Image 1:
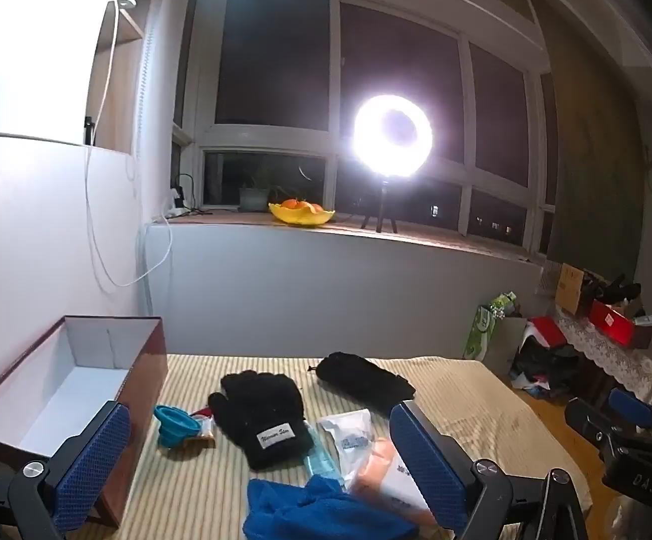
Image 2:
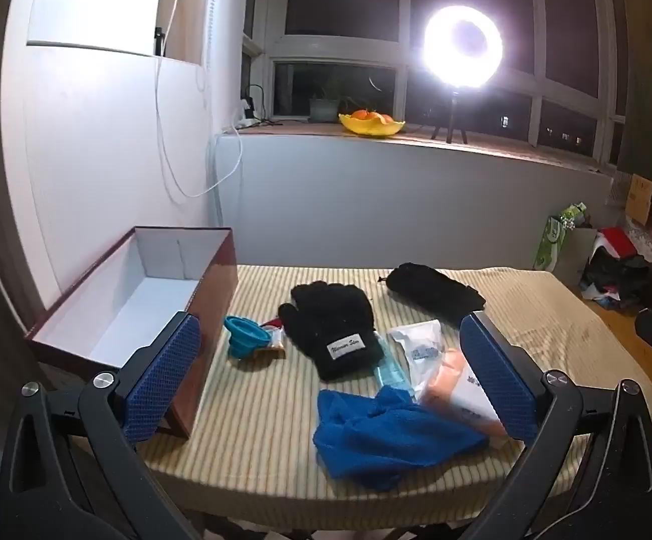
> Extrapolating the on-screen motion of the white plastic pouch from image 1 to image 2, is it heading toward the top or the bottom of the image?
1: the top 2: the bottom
1: the top
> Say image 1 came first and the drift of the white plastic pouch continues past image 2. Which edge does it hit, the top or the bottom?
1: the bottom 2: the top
2: the top
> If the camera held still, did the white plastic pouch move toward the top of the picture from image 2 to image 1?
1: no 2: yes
1: no
